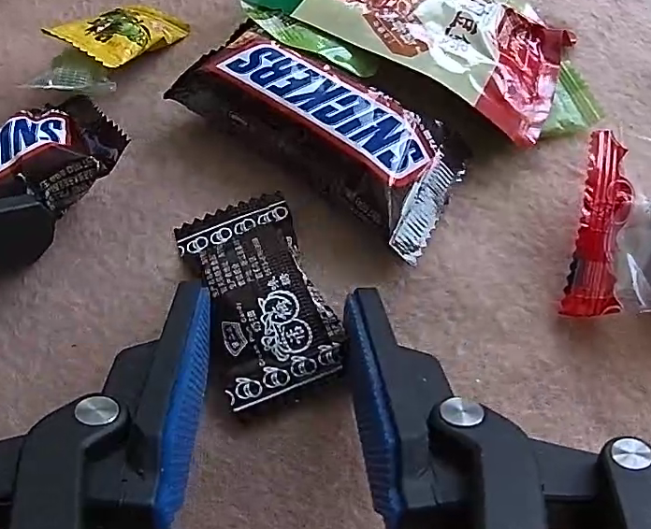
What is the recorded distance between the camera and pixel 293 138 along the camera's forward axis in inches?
5.30

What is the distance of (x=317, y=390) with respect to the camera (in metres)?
0.121

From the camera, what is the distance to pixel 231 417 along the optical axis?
0.387 feet

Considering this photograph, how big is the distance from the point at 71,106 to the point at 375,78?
81mm

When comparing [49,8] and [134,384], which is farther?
[49,8]

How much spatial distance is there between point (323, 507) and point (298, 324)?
3.9 cm

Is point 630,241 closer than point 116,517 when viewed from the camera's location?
No

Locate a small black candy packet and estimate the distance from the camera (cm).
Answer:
(268, 313), 12.0 cm

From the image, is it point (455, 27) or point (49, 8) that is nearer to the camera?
point (455, 27)

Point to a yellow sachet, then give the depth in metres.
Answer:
(119, 28), 0.154 metres

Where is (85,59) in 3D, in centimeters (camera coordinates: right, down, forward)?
(-7.3, -6.1, 15.6)

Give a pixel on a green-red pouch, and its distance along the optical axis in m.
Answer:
(418, 14), 0.151 m

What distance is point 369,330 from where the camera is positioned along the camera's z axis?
0.348 feet

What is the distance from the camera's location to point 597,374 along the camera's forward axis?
125mm

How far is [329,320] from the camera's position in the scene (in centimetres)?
12.1

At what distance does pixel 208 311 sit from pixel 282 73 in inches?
2.50

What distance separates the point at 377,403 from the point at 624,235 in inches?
3.15

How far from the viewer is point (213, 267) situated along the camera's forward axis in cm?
12.6

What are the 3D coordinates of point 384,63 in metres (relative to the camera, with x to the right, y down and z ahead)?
(0.017, -0.055, 0.151)

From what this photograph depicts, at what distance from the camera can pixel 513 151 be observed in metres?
0.155
